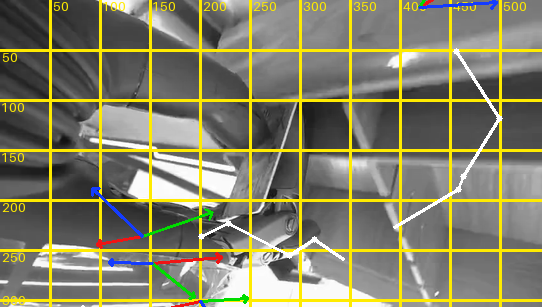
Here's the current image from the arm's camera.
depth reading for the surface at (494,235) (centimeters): 20.0
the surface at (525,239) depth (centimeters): 18.8
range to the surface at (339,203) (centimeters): 26.2
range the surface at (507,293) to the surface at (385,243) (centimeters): 8.0
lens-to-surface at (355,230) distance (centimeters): 24.2
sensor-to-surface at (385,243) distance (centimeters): 22.4
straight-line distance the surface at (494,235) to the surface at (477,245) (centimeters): 1.3
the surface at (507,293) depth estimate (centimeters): 18.6
